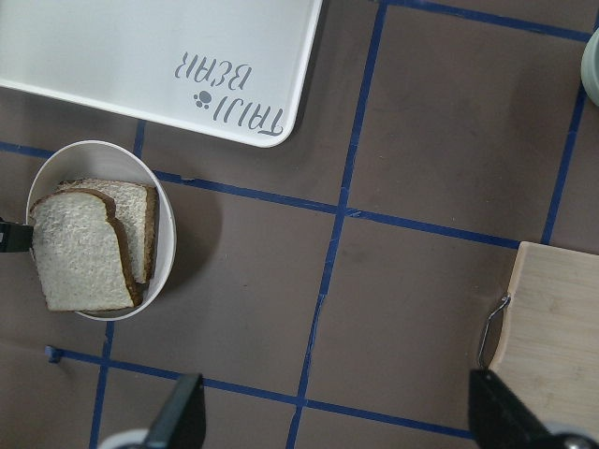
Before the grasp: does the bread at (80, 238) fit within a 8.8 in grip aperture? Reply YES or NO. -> YES
